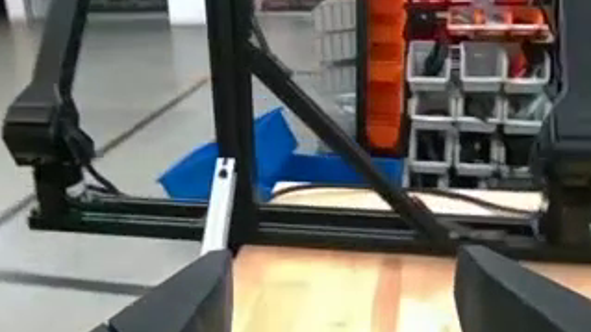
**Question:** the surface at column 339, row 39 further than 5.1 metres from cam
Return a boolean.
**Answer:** False

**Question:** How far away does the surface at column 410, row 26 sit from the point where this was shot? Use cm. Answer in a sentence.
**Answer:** The distance between the lens and the surface at column 410, row 26 is 244.8 centimetres.

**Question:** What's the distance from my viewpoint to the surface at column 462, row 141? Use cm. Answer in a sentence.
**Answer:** The range from the camera to the surface at column 462, row 141 is 230.9 centimetres.

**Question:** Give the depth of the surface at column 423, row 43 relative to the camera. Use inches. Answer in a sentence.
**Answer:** The distance between the lens and the surface at column 423, row 43 is 93.7 inches.

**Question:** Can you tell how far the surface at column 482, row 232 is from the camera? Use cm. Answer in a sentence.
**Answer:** The surface at column 482, row 232 has a depth from the camera of 66.5 centimetres.

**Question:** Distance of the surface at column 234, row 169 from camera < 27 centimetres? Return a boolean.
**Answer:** False

